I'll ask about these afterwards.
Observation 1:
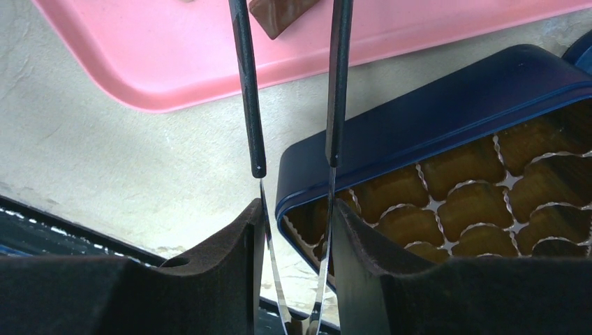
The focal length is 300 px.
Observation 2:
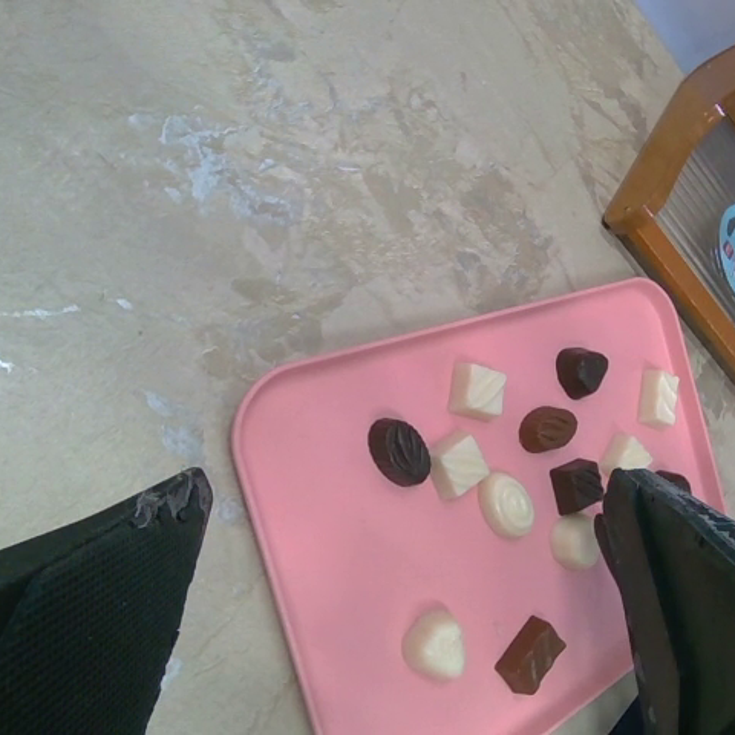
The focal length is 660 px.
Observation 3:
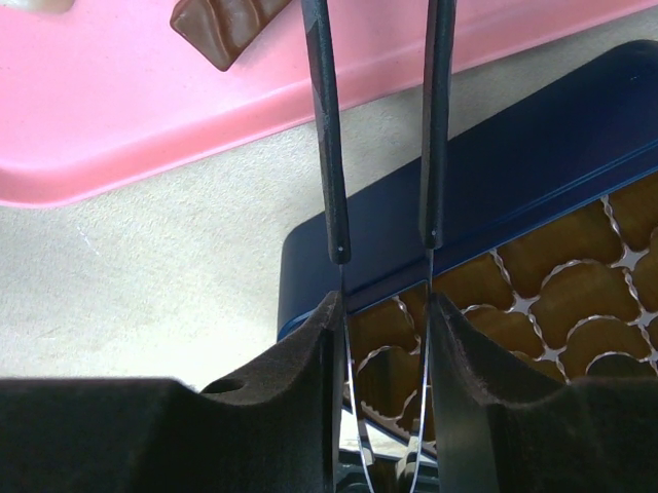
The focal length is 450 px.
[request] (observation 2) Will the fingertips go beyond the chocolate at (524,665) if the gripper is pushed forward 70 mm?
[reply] Yes
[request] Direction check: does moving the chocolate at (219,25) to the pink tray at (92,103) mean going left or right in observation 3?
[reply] Left
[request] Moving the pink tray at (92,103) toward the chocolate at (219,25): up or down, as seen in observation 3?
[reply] Up
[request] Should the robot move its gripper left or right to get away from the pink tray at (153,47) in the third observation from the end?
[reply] Right
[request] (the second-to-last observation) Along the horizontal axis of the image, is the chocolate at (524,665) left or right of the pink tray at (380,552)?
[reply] Right
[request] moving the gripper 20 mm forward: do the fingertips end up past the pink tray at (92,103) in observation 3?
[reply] No
